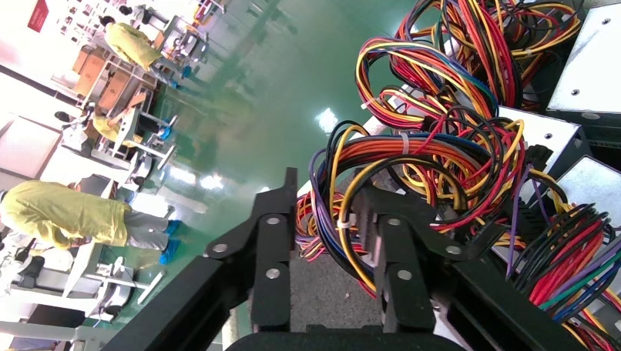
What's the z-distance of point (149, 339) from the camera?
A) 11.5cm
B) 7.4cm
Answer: B
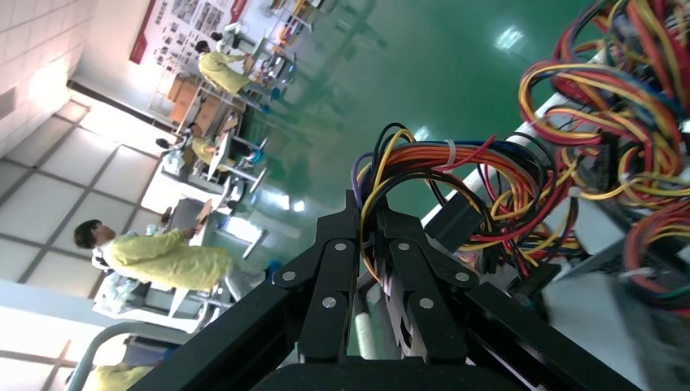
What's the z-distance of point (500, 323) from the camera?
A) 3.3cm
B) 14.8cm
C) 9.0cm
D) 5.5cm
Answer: C
